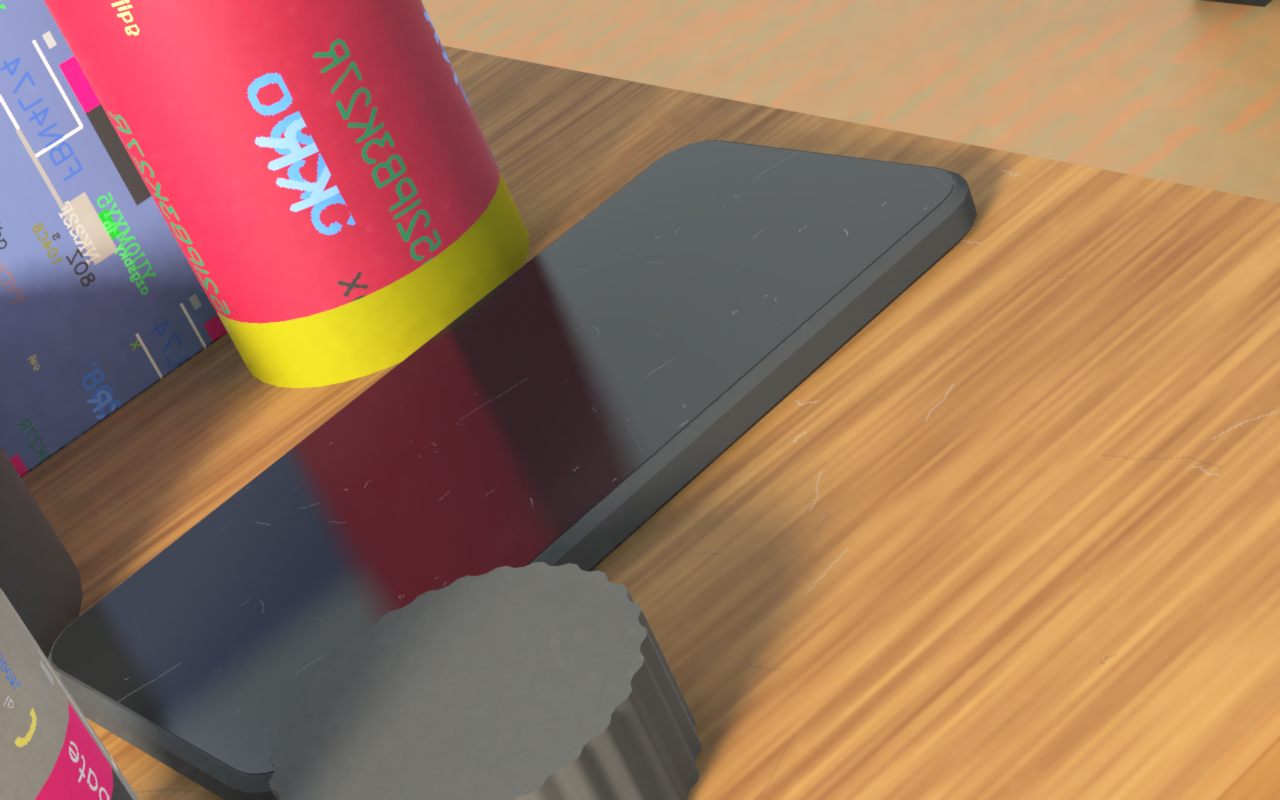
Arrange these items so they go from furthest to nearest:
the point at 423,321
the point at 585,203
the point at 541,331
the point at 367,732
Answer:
the point at 585,203, the point at 423,321, the point at 541,331, the point at 367,732

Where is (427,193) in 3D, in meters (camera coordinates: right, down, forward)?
(-0.038, -0.037, 0.415)

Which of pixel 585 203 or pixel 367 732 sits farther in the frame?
pixel 585 203

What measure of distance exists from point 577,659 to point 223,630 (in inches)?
3.27

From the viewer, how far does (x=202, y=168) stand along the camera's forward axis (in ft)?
1.324

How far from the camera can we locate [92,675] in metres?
0.355

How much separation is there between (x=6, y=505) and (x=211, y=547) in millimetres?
35

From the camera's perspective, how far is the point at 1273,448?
0.306 metres

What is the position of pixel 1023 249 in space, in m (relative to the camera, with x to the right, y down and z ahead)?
(0.062, -0.024, 0.373)

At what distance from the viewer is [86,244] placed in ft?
1.443

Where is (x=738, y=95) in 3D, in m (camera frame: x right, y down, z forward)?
(0.090, -0.278, 2.096)

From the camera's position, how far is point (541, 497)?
349 millimetres

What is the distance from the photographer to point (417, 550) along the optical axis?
1.146 feet

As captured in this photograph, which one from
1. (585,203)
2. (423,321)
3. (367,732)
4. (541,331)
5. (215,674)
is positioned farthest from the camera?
(585,203)

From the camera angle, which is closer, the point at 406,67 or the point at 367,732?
the point at 367,732

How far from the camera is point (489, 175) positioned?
0.431 meters

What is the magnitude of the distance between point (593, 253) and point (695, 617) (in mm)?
106

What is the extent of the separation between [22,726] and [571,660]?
0.071 metres

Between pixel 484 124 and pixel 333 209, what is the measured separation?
0.102 metres

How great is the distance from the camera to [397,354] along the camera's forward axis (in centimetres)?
42.2

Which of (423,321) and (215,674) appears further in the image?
(423,321)

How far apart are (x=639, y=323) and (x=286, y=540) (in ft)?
0.224

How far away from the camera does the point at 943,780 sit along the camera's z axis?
27.6 centimetres
